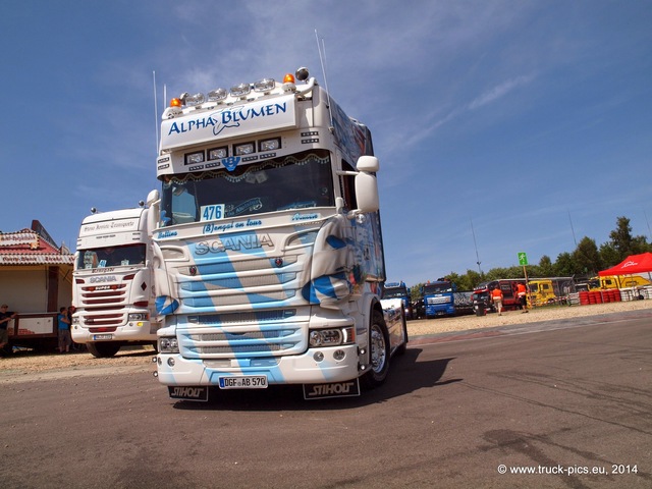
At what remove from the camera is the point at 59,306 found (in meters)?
21.2

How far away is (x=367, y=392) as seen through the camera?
6078mm

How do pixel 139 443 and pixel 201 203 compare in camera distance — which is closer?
pixel 139 443

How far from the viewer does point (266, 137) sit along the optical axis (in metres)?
5.80

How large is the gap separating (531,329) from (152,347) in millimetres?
14348

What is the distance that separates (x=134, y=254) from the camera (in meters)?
13.0

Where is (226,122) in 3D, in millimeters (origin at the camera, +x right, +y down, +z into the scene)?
(-1262, -1547, 5883)

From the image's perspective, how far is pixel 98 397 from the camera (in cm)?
704

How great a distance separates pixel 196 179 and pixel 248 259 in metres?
1.46

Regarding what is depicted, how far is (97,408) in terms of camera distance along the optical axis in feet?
20.4

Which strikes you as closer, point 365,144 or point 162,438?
point 162,438

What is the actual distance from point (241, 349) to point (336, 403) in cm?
135

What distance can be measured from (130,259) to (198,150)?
7.99 meters

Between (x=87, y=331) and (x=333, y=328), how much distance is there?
10.2m

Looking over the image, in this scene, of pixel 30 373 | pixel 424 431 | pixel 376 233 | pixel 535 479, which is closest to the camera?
pixel 535 479

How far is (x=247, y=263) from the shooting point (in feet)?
17.5

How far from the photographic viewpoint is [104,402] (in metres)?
6.57

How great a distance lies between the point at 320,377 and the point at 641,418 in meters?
3.06

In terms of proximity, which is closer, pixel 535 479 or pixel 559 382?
pixel 535 479

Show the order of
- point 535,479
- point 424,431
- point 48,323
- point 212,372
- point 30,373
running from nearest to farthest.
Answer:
point 535,479, point 424,431, point 212,372, point 30,373, point 48,323

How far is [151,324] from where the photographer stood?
12727 millimetres

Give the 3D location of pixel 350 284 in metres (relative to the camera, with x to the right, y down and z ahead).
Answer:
(0.29, 0.47, 5.45)

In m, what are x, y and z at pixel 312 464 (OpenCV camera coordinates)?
(-0.11, 1.69, 3.57)
